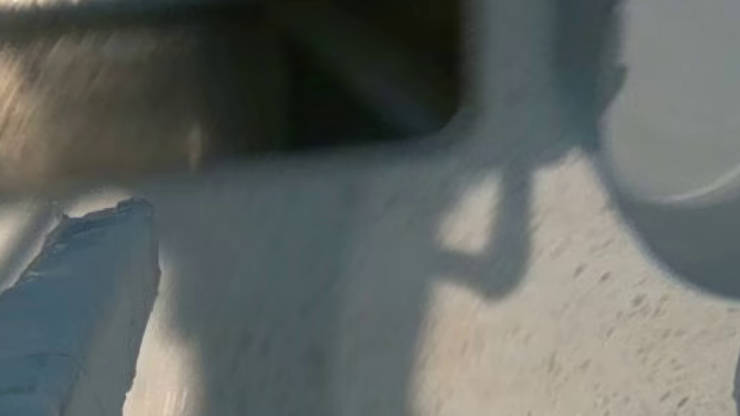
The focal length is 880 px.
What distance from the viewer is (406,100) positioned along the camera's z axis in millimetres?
253

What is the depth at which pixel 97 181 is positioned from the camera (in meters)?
0.227

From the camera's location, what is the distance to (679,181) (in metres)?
0.275

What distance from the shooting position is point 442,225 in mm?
256

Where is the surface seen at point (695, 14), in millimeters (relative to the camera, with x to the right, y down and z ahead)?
(95, -56, 261)

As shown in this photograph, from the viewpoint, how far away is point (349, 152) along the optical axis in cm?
24.4

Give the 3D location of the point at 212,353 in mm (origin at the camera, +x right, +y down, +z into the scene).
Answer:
(-44, 41, 247)

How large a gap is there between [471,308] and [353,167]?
2.31 inches

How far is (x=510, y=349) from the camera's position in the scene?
275 millimetres

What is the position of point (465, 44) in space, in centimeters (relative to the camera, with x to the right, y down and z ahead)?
(2.6, -4.4, 24.3)

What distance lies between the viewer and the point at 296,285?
24.8 centimetres

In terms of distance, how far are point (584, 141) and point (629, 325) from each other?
66 mm

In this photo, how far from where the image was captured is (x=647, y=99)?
263 millimetres

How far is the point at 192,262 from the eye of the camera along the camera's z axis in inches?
9.37
